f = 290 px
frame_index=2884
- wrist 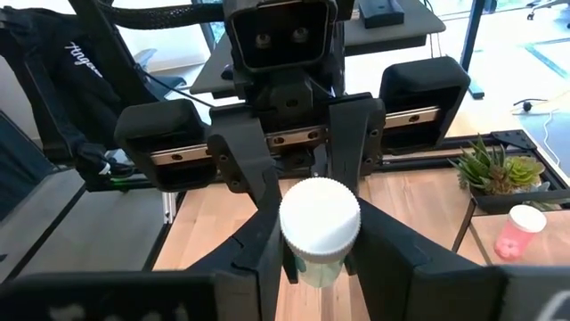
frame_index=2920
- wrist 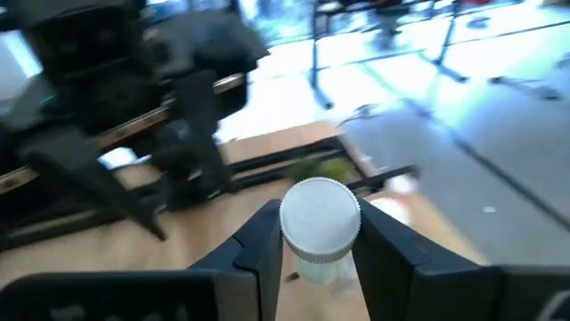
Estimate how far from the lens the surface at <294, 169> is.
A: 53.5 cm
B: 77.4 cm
A
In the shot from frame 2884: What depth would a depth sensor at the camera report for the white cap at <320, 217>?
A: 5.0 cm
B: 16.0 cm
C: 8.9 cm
C
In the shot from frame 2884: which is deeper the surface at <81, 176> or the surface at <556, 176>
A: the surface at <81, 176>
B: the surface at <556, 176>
A
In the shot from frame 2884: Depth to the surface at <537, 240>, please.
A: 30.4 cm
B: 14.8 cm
A
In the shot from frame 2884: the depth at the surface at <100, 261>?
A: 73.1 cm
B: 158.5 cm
B
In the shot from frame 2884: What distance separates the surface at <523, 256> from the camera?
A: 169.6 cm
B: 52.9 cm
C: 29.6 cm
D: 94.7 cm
C
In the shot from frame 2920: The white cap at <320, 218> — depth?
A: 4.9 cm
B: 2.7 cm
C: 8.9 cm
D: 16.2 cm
C
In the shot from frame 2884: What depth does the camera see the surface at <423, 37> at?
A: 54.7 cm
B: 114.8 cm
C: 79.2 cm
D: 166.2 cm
C
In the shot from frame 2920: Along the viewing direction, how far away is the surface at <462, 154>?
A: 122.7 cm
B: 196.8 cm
B
